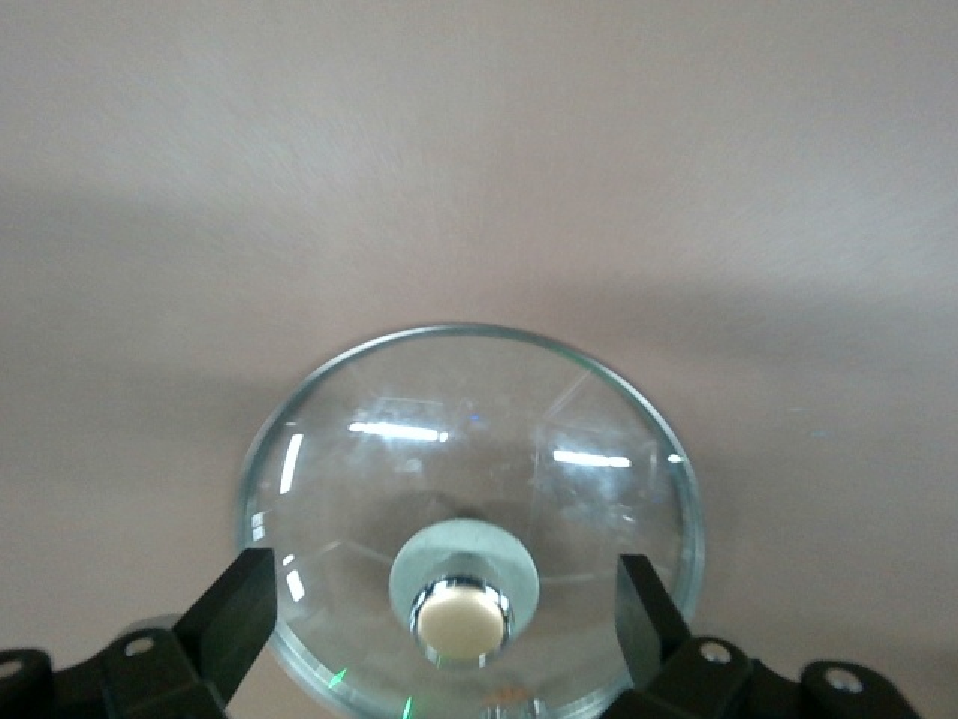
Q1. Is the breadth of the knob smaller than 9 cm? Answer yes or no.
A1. Yes

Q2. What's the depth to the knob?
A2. Roughly 24.7 cm.

